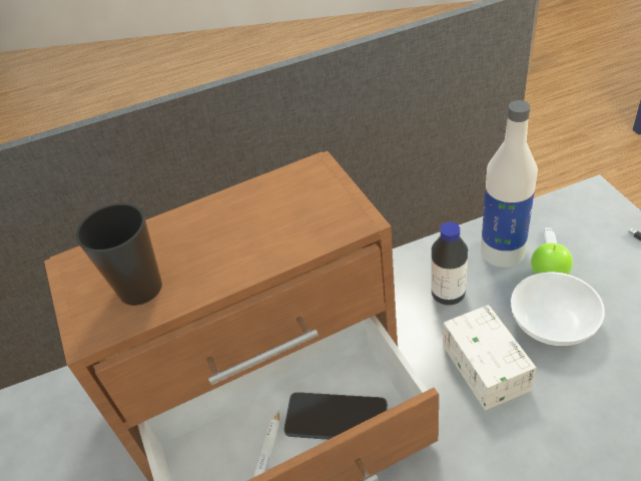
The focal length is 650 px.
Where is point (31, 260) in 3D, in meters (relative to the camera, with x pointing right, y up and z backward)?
(-0.559, -0.038, -1.250)

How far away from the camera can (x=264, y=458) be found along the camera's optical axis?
0.883 m

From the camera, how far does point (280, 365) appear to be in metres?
0.936

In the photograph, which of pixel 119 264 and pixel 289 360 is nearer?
pixel 119 264

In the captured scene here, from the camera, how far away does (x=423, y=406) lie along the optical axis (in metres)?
0.803

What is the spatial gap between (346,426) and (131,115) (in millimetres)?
642

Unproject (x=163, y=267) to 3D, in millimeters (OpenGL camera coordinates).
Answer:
(-192, -32, -792)

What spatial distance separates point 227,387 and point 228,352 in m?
0.144

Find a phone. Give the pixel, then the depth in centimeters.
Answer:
(329, 414), 92.4 centimeters

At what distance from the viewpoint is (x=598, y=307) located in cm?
99.0

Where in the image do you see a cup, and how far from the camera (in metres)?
[125,260], 0.691 metres

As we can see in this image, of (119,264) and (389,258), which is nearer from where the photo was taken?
(119,264)

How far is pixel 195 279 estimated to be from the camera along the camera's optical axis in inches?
30.35

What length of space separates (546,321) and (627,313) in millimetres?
127

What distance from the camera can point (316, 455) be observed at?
2.506 ft

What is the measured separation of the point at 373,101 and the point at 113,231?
701 mm

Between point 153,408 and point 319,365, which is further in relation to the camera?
point 319,365

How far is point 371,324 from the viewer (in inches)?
36.83

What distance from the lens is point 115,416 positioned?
79.0 cm

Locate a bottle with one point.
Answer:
(449, 266)
